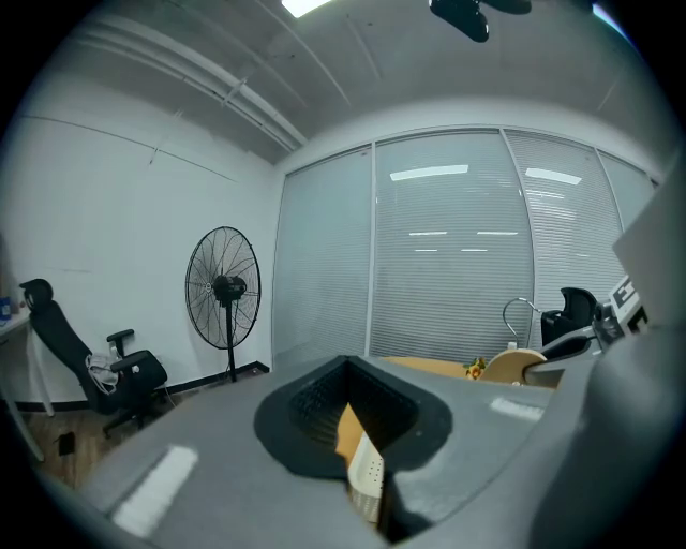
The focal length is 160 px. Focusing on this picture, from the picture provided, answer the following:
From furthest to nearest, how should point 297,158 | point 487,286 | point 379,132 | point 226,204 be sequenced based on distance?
point 297,158, point 226,204, point 379,132, point 487,286

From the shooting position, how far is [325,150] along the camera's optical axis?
4.407 ft

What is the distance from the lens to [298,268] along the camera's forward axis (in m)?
1.406

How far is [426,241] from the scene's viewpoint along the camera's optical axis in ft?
3.111

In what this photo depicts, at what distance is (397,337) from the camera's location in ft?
3.281

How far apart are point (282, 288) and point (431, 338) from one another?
130.7 cm

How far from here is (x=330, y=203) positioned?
50.76 inches

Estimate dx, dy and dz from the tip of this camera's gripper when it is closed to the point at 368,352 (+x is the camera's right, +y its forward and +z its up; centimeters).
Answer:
(15.5, 96.7, -48.8)

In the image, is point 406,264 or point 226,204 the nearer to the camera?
point 406,264

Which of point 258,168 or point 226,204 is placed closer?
point 226,204

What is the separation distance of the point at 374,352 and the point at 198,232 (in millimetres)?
1705

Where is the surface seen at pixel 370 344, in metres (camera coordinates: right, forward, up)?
(0.177, 1.079, -0.484)

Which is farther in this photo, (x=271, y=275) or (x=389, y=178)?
(x=271, y=275)

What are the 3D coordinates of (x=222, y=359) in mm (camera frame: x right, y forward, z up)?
(-1157, 1208, -792)

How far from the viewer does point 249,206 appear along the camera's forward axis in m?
1.459

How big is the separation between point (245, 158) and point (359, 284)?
5.947ft

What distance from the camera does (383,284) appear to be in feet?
3.489

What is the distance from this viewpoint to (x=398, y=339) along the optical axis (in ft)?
3.266

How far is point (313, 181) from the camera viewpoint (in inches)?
54.91

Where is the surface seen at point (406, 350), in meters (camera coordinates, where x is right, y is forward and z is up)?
(0.402, 0.965, -0.485)

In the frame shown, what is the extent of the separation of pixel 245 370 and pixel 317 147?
2486mm

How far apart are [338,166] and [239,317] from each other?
1.446 m

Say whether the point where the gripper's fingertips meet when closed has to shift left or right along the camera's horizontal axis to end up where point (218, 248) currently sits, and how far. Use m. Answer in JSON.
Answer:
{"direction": "left", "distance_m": 0.801}

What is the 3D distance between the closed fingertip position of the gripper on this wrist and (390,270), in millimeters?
985

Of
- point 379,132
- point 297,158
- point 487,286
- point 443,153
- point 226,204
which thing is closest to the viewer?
point 487,286

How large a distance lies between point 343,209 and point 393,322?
36.31 inches

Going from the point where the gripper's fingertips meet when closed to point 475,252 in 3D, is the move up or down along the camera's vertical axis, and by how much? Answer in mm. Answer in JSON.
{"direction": "up", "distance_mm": 194}
